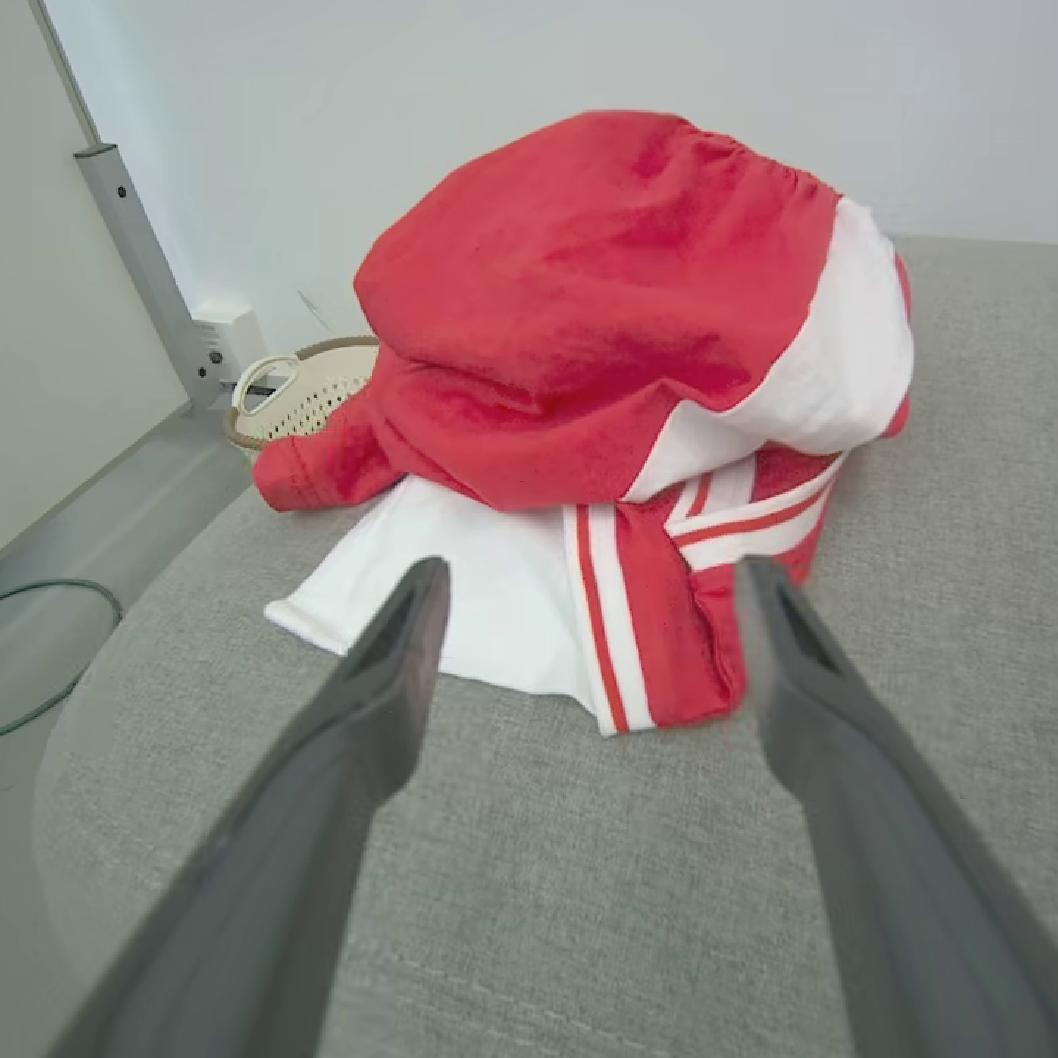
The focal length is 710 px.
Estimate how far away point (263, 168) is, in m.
0.704
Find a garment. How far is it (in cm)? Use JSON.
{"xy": [632, 291], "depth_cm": 20.0}
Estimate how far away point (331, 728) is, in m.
0.076
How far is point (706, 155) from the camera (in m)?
0.267
